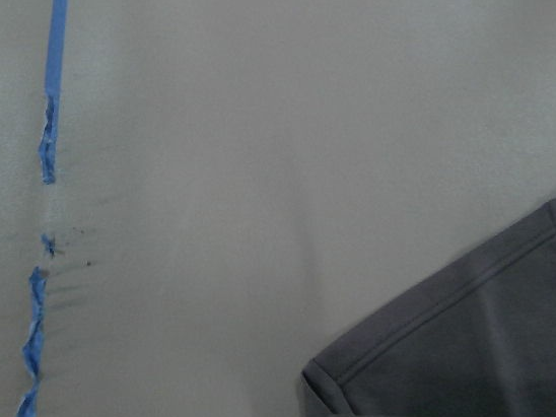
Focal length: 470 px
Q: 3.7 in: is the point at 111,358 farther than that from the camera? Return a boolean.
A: true
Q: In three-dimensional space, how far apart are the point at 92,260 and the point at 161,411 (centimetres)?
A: Looks like 8.4 cm.
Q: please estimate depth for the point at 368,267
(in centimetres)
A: Close to 22.7 cm.
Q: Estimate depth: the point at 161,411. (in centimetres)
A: It's 22.1 cm away.
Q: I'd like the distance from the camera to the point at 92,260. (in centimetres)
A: The camera is 24.7 cm from the point at 92,260.
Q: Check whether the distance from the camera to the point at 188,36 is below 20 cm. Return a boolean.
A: false
